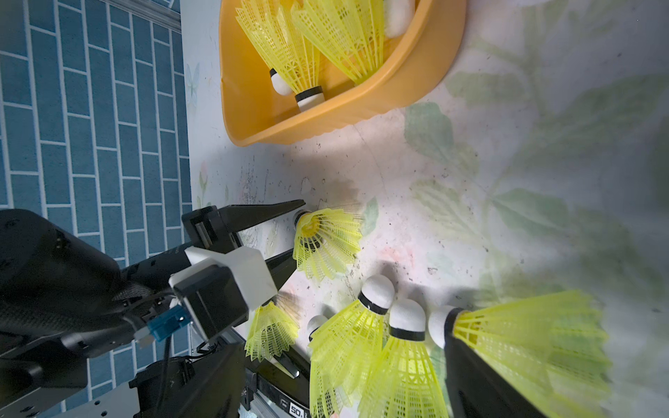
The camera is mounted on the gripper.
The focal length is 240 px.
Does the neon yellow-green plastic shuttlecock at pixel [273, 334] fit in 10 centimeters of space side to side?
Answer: yes
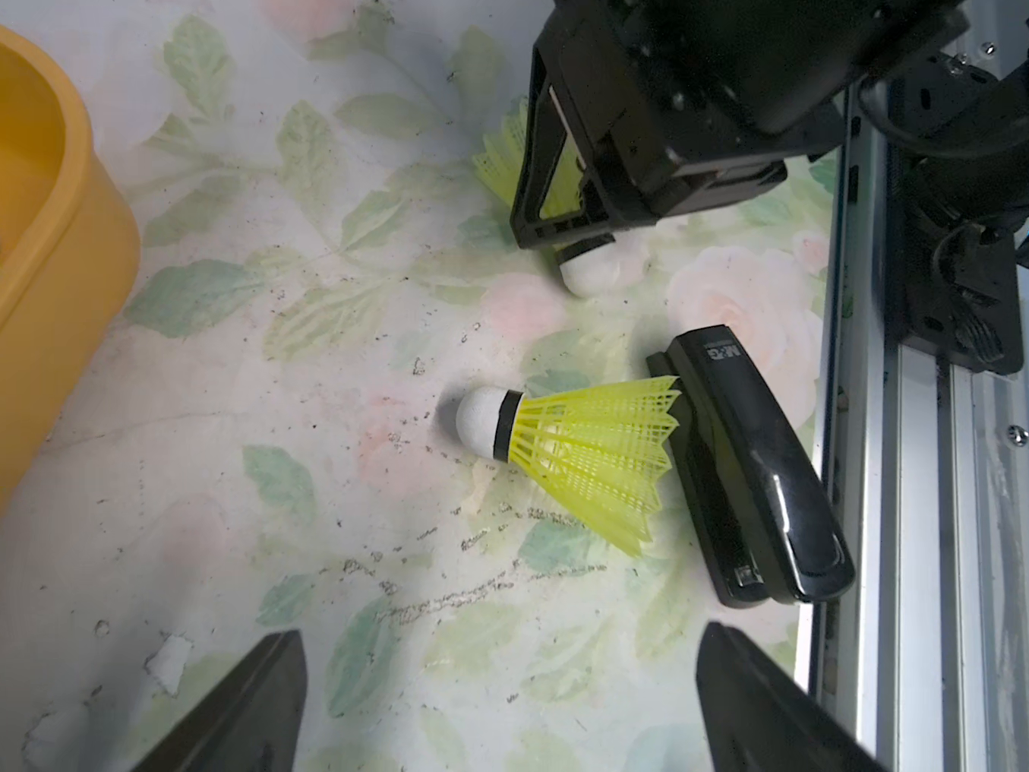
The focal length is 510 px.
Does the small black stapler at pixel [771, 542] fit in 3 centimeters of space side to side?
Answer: no
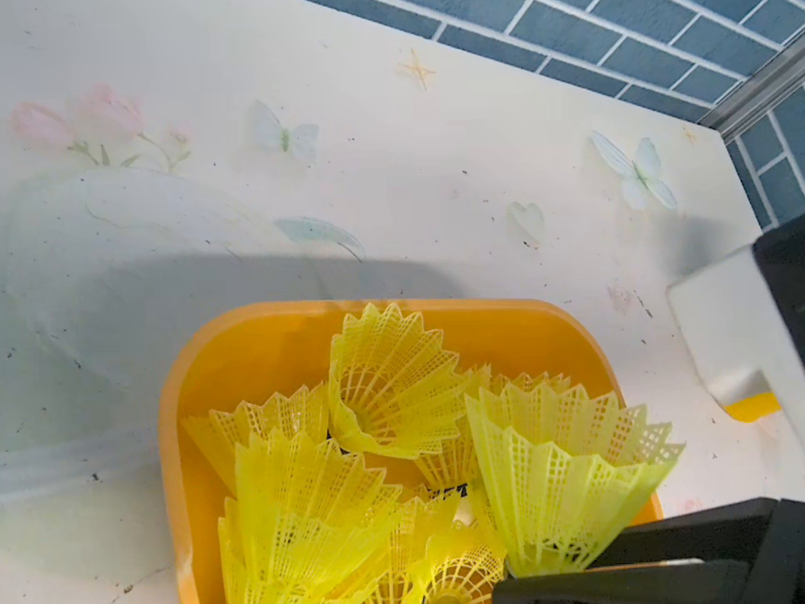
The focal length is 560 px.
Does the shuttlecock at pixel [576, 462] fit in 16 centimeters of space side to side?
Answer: yes
